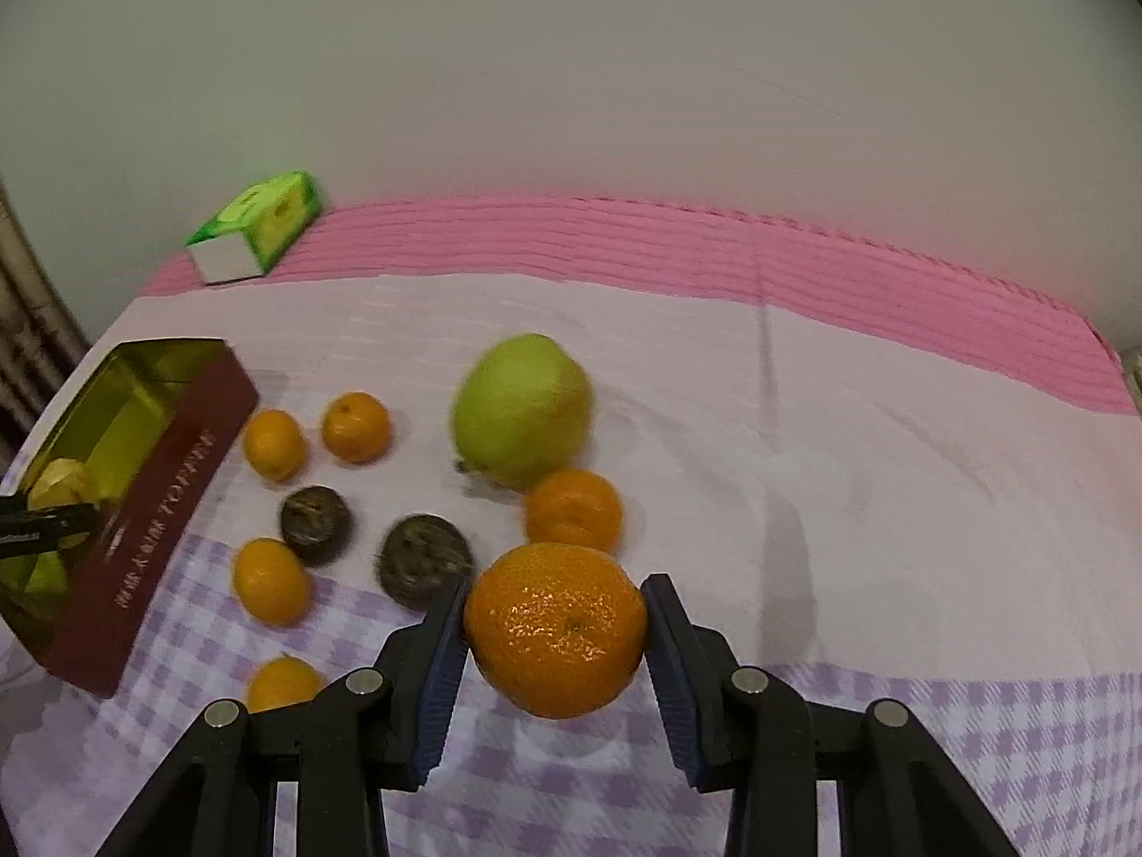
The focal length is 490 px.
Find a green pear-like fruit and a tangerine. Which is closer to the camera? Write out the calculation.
Green pear-like fruit: pixel (523, 406), depth ~ 19.8 cm
Tangerine: pixel (554, 616), depth ~ 9.6 cm
Compare the depths: 9.6 < 19.8
Closer to the camera: tangerine
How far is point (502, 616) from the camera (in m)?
0.10
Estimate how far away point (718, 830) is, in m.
0.14
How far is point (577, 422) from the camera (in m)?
0.21
